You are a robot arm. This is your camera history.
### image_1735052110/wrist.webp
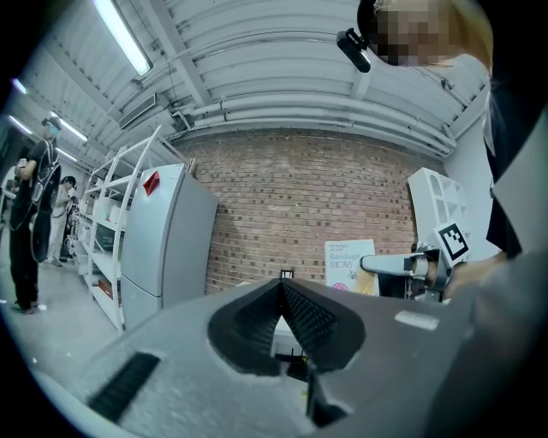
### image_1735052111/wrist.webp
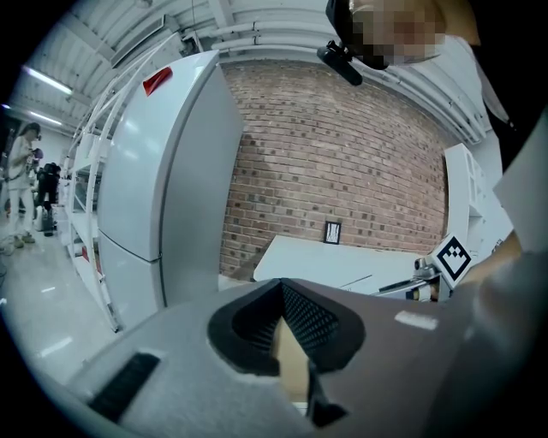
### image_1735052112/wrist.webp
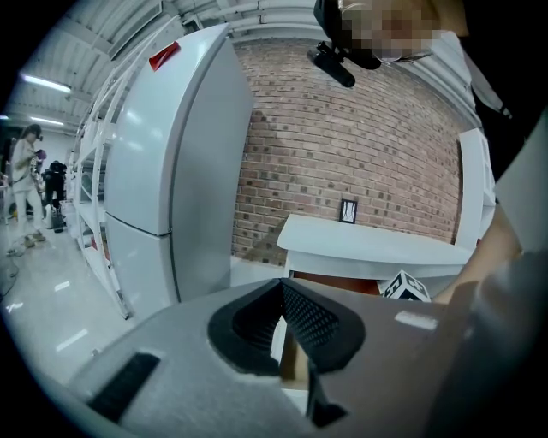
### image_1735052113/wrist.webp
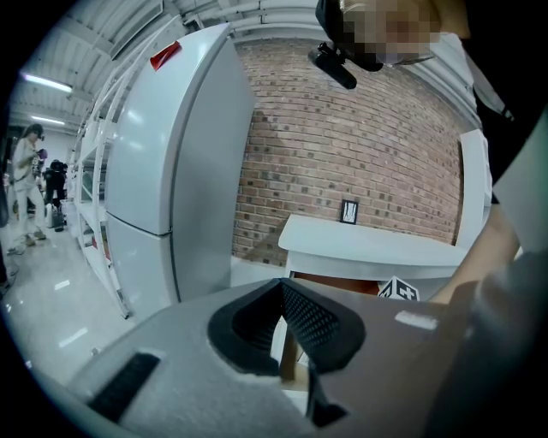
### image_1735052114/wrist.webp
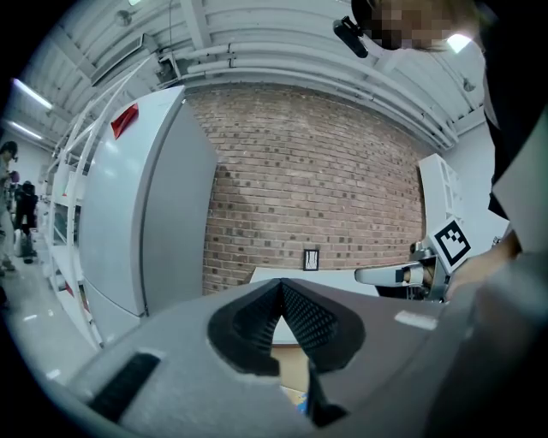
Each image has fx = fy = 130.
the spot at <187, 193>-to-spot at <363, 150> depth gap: 17.9 inches
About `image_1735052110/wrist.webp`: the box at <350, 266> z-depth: 7.8 inches
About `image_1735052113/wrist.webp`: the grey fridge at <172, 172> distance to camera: 11.9 inches
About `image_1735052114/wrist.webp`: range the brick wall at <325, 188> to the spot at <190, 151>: 35.5 inches
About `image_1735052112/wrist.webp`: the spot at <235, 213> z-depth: 35.0 inches
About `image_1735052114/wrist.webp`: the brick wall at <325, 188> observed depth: 37.1 inches
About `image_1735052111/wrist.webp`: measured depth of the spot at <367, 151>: 32.7 inches
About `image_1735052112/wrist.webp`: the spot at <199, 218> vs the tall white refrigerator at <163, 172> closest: the tall white refrigerator at <163, 172>
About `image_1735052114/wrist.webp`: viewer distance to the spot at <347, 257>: 35.6 inches
